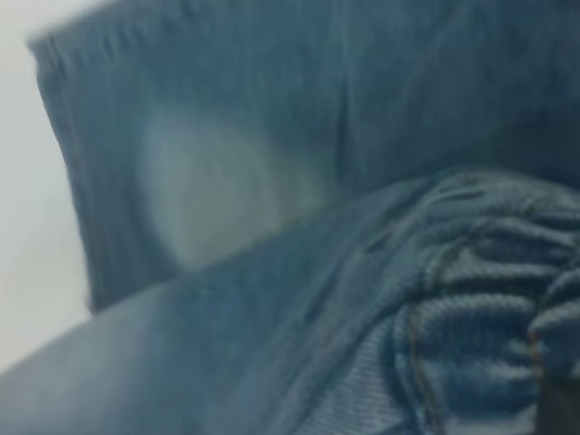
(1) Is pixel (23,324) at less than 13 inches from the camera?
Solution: No
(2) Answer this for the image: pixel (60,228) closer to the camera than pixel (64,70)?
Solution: No
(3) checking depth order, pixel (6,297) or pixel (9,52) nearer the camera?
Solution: Pixel (9,52)
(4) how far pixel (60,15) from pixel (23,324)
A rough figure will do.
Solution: Around 11 inches
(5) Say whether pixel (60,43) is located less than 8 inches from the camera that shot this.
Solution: No
